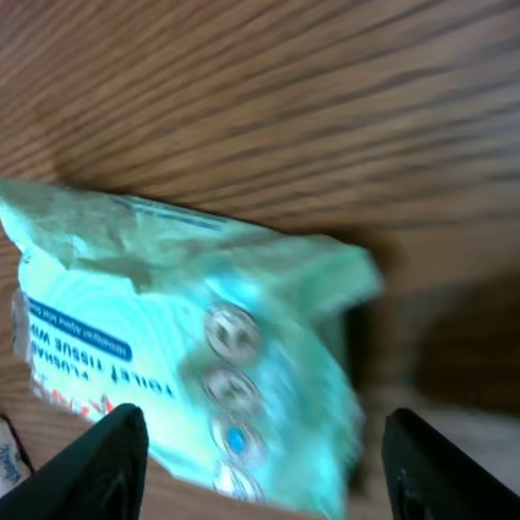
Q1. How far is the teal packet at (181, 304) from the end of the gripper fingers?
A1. 34 millimeters.

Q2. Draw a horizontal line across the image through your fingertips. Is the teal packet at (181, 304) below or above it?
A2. Above.

